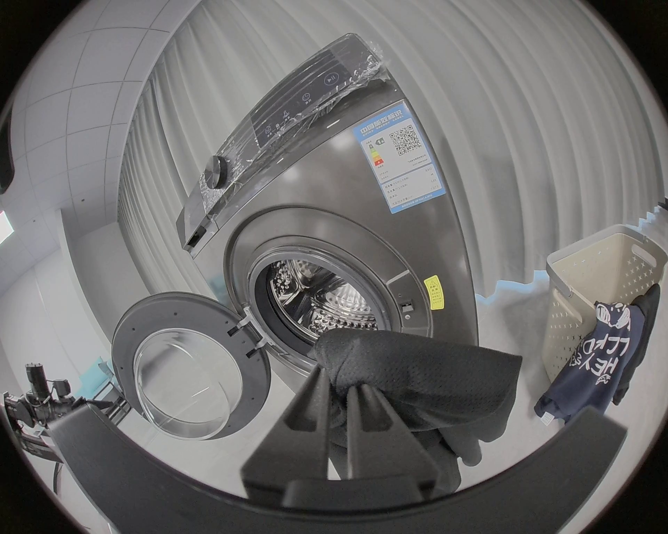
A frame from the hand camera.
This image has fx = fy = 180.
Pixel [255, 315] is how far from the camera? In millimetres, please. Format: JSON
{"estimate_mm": 427}

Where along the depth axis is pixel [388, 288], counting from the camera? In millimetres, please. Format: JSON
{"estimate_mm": 257}

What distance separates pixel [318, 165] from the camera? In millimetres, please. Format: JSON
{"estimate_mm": 205}

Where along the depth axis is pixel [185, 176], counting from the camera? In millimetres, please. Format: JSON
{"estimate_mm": 959}

